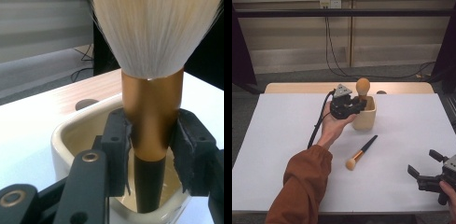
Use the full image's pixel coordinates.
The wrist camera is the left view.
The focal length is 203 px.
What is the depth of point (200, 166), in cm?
7.6
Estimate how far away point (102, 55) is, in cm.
126.9
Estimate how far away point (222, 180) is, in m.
0.063
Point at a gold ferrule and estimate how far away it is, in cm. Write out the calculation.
Pixel: (152, 112)
Edges: (127, 117), (176, 114)
Size in the image = √((176 - 127)² + (117 - 114)²) = 49 px
Physical size ≈ 2.2 cm
Depth = focal length × physical size / size in the image = 203 × 2.2 / 49 = 9.1 cm
